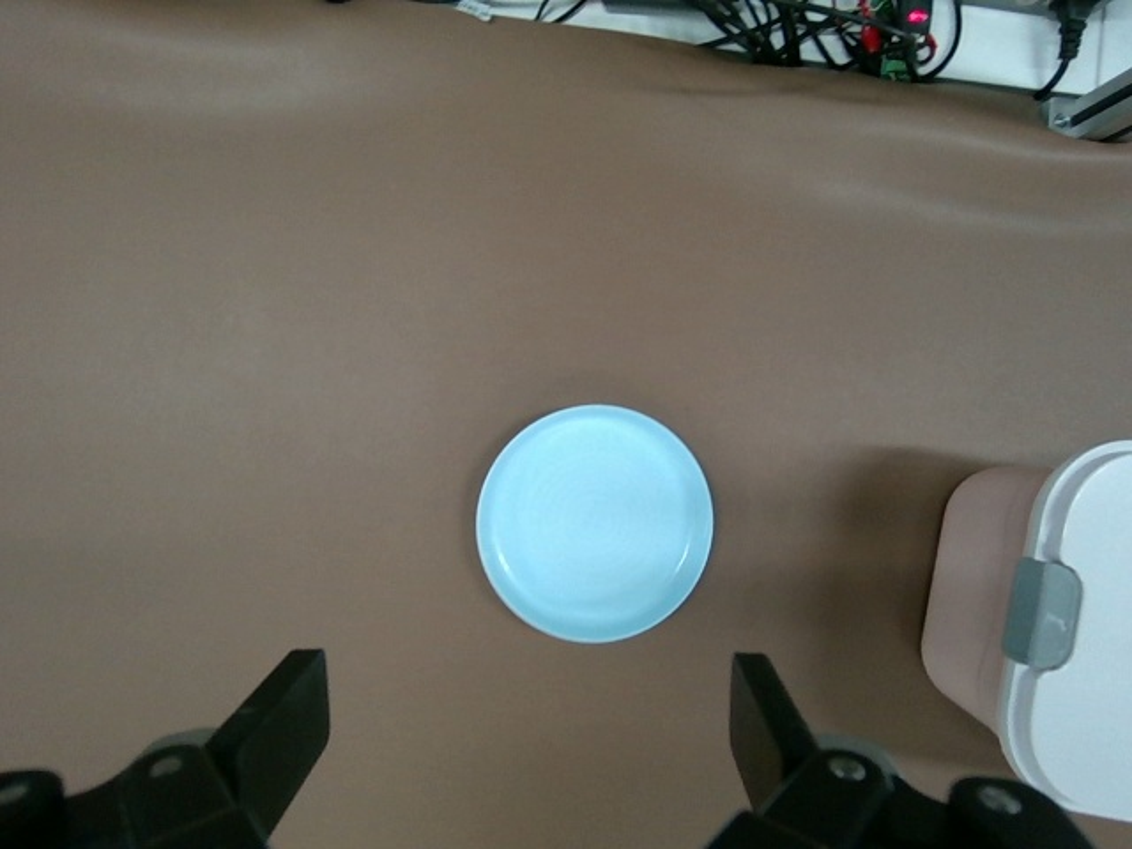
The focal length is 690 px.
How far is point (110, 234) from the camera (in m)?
0.53
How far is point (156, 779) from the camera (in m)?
0.10
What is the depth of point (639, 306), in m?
0.56
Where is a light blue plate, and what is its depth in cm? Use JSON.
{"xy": [595, 499], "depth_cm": 55.0}
